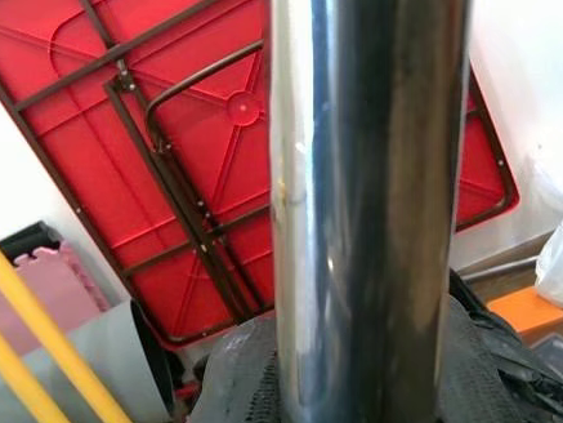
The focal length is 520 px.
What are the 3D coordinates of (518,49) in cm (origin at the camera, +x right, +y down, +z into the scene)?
(46.3, -31.6, 100.9)

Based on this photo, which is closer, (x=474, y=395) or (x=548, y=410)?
(x=474, y=395)

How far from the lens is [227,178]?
1.07 m

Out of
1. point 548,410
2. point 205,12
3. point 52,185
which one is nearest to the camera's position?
point 548,410

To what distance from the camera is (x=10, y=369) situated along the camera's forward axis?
90.3cm

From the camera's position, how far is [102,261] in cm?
122.2

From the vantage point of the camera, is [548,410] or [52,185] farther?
[52,185]

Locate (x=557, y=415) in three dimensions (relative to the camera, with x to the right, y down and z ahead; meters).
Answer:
(0.302, 0.224, 0.576)

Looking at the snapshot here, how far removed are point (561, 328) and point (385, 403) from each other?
1047 millimetres

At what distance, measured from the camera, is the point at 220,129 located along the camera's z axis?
103.5 centimetres

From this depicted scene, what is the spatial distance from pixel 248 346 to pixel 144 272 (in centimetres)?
112.7

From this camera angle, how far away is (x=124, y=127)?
105.0cm

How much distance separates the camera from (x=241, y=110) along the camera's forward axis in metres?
1.02

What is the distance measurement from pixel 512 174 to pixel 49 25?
3.083ft

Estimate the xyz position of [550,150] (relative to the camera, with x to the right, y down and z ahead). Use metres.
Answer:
(0.526, -0.120, 1.013)

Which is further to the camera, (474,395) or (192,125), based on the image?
(192,125)

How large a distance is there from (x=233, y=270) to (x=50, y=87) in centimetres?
51.9

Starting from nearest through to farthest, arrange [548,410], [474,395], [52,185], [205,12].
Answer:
[474,395]
[548,410]
[205,12]
[52,185]

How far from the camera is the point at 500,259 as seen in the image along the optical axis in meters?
1.15

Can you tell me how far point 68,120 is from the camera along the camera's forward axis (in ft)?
3.46

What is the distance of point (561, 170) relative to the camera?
3.152ft

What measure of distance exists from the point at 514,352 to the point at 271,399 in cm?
67.4

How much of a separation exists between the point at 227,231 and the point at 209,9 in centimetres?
43.9
